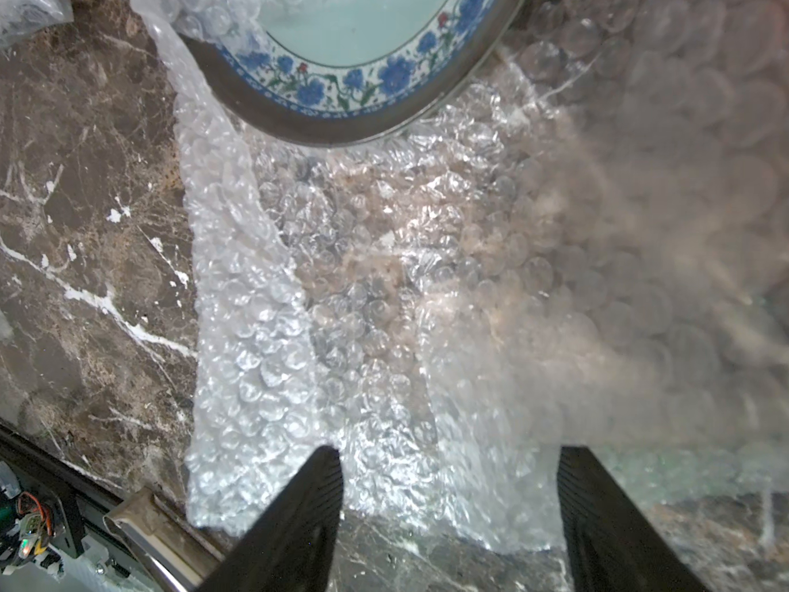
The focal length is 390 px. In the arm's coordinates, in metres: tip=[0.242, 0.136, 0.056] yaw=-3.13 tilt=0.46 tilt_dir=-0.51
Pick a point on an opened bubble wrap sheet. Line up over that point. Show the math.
Opened bubble wrap sheet: pixel (376, 290)
Spot straight below the gripper: (505, 363)
Offset right in the image ≈ -0.054 m
Offset up in the image ≈ 0.018 m
Image right, in the arm's axes = (cos(yaw), sin(yaw)) = (cos(-3.13), sin(-3.13)) = (-1.000, -0.012)
Image up, in the arm's axes = (-sin(yaw), cos(yaw)) = (0.012, -1.000)
Move = offset right * image right + offset up * image up = -0.054 * (-1.000, -0.012) + 0.018 * (0.012, -1.000) = (0.054, -0.017) m
Goal = tip + move = (0.242, 0.136) + (0.054, -0.017) = (0.296, 0.119) m
Length of the move = sqrt(0.054^2 + (-0.017)^2) = 0.057 m
Lined up before moving (within 0.02 m)? 0.057 >= 0.02, so no
